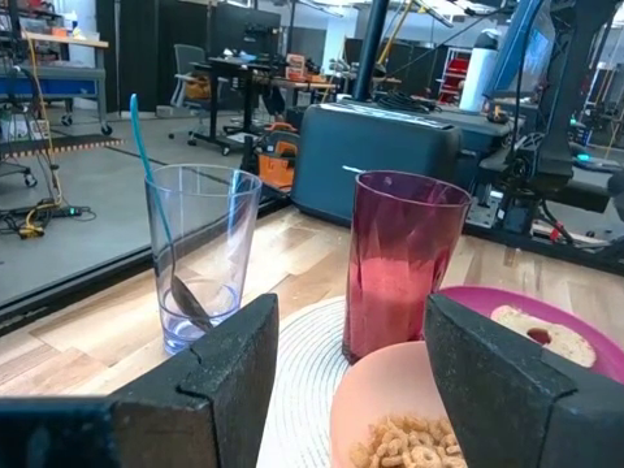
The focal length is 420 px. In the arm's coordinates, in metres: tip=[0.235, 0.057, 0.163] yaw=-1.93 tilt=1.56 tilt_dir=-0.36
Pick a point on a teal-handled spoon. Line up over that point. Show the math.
Teal-handled spoon: pixel (139, 141)
Going straight down, the gripper lands: below the picture
Offset right in the picture ≈ -0.136 m
Offset up in the picture ≈ 0.205 m
Picture right, in the arm's axes = (cos(yaw), sin(yaw)) = (cos(-1.93), sin(-1.93)) = (-0.352, -0.936)
Picture up, in the arm's axes = (-sin(yaw), cos(yaw)) = (0.936, -0.352)
Move = offset right × picture right + offset up × picture up = -0.136 × (-0.352, -0.936) + 0.205 × (0.936, -0.352) = (0.240, 0.055) m
Goal = tip + move = (0.235, 0.057) + (0.240, 0.055) = (0.475, 0.112) m
Distance to move = √(0.240² + 0.055²) = 0.246 m
Already lined up (within 0.02 m)? 0.246 ≥ 0.02, so no
